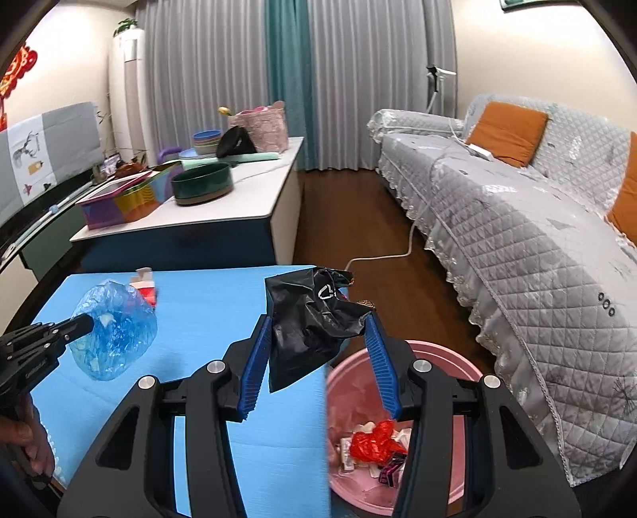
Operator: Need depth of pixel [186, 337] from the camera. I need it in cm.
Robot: approximately 30.2 centimetres
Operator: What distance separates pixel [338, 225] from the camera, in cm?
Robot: approximately 123.8 centimetres
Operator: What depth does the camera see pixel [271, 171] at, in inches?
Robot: approximately 24.5 inches
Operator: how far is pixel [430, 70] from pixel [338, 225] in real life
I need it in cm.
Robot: approximately 165.6 centimetres
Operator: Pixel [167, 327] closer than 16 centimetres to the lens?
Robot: no
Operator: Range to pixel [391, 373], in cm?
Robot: approximately 7.6 centimetres
